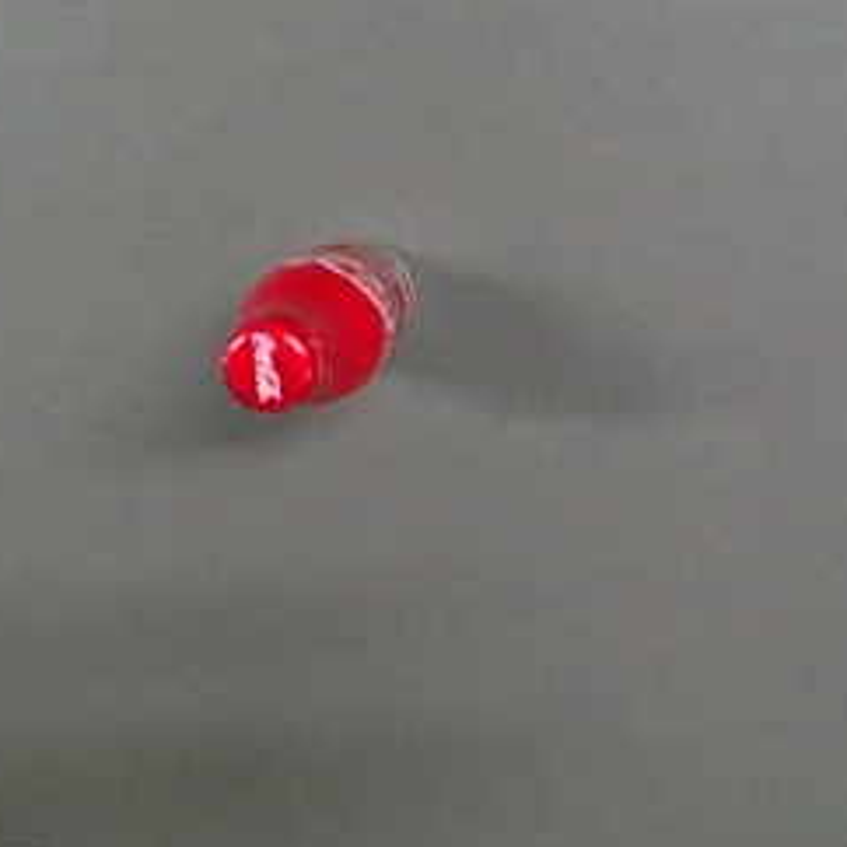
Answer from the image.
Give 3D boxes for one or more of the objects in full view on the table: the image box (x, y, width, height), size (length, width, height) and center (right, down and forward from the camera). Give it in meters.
red bottle: [220, 245, 190, 168]; [0.045, 0.041, 0.189]; [-0.030, -0.041, 0.496] m

